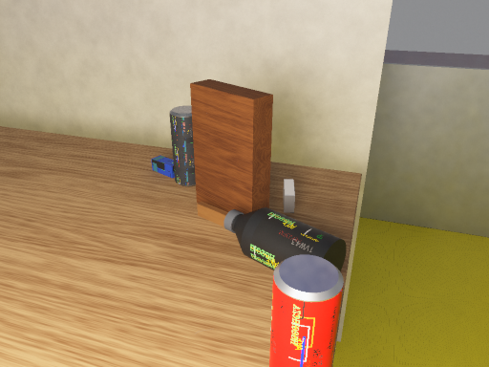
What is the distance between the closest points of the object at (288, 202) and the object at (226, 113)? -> 38 millimeters
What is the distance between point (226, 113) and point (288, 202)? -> 177 millimeters
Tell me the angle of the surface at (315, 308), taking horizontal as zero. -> 90°
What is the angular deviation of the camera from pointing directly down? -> 63°
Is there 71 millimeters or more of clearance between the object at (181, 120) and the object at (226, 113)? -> No
